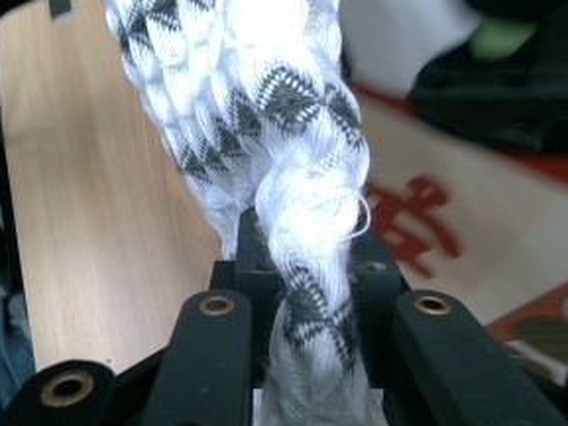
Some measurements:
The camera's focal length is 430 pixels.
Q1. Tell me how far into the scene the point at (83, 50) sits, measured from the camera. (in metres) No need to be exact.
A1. 0.36 m

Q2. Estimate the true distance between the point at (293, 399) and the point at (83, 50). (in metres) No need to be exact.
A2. 0.38 m

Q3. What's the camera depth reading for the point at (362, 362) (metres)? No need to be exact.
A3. 0.08 m

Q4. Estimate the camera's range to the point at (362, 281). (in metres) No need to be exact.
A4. 0.08 m

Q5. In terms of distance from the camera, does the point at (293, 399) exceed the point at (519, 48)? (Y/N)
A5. N

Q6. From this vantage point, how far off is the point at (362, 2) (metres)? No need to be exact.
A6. 0.11 m

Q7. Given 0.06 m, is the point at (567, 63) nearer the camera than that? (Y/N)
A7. N

